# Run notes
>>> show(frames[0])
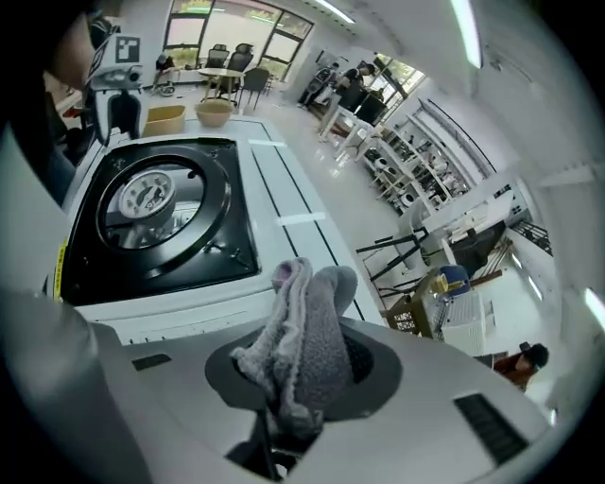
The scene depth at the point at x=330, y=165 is two hundred twenty-six centimetres.
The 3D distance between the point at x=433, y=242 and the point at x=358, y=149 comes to three hundred eleven centimetres.
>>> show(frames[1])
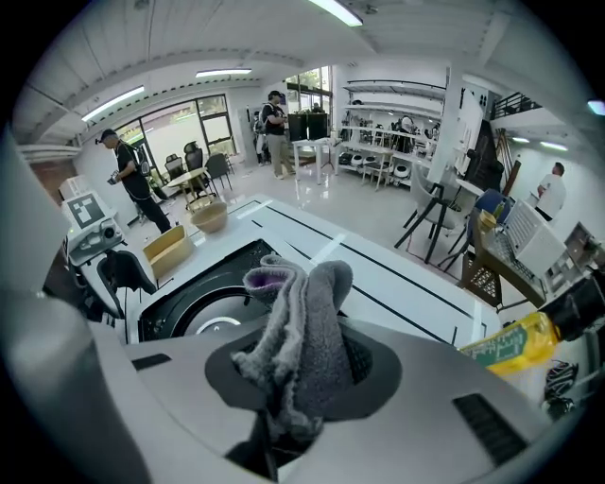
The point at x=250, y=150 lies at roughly four hundred four centimetres from the camera.
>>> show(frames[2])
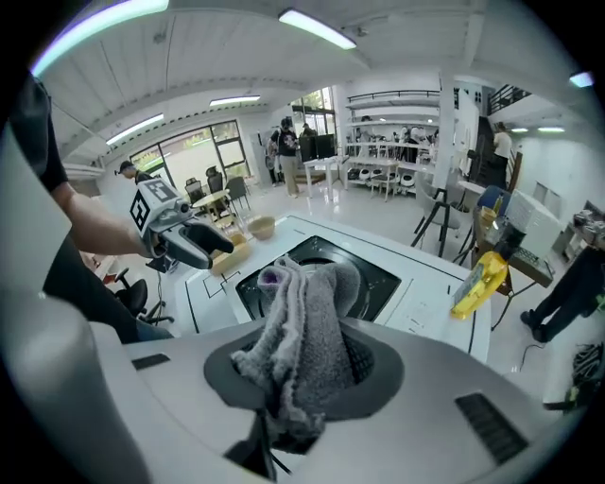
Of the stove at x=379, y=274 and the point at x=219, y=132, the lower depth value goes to the stove at x=379, y=274.
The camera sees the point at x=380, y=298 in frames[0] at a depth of one hundred forty-two centimetres.
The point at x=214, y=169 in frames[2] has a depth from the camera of two hundred twenty-four centimetres.
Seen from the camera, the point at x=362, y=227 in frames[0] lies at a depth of one hundred eighty-two centimetres.
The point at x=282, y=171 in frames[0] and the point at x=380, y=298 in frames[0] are one hundred sixty-two centimetres apart.
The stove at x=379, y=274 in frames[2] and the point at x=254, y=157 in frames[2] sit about five hundred twenty-nine centimetres from each other.
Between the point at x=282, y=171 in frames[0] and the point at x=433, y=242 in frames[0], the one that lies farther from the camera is the point at x=433, y=242 in frames[0].
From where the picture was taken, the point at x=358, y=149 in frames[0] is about three hundred twelve centimetres away.
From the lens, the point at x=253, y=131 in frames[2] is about four hundred eleven centimetres away.
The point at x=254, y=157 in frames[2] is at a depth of four hundred twenty-four centimetres.
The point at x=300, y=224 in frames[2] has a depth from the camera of fifty-eight centimetres.
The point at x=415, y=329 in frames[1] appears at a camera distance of seventeen centimetres.
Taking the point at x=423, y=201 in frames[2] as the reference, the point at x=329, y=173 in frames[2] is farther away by one hundred fifty-five centimetres.
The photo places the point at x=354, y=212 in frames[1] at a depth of one hundred ninety-three centimetres.
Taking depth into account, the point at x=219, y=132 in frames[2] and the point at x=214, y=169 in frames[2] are two hundred ninety-four centimetres apart.
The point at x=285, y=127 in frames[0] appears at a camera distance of two hundred thirty centimetres.
